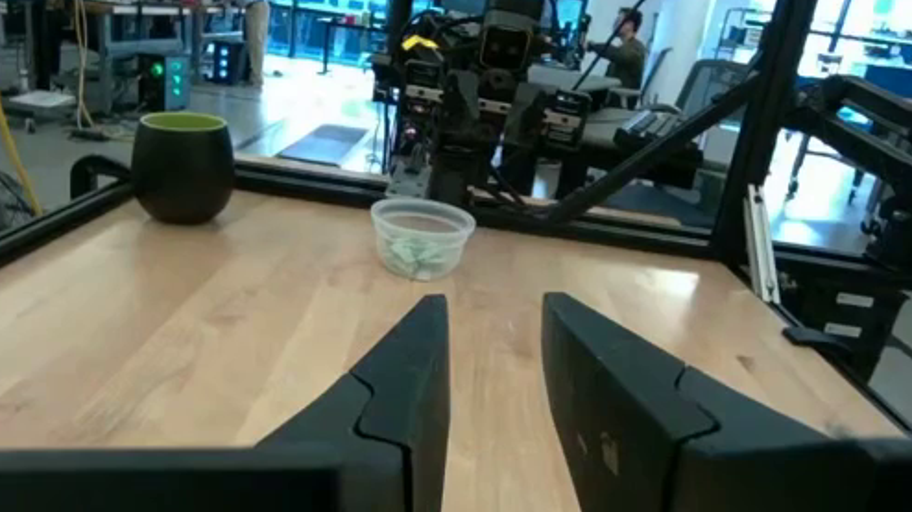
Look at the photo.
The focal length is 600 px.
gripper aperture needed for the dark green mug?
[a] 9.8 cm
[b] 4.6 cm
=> a
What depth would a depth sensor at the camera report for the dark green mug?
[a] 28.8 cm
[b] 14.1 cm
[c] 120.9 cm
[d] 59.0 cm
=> d
